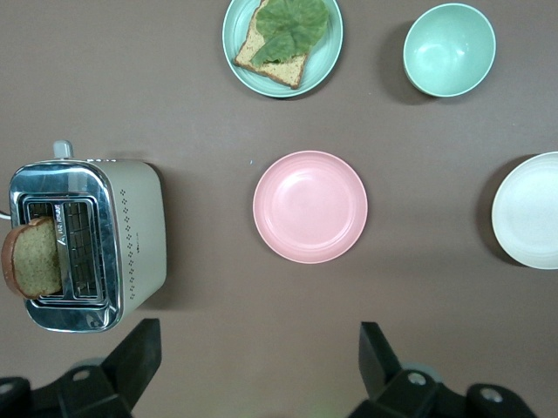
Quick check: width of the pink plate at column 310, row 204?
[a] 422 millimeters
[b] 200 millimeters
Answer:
b
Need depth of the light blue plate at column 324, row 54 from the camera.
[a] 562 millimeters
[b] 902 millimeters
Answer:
a
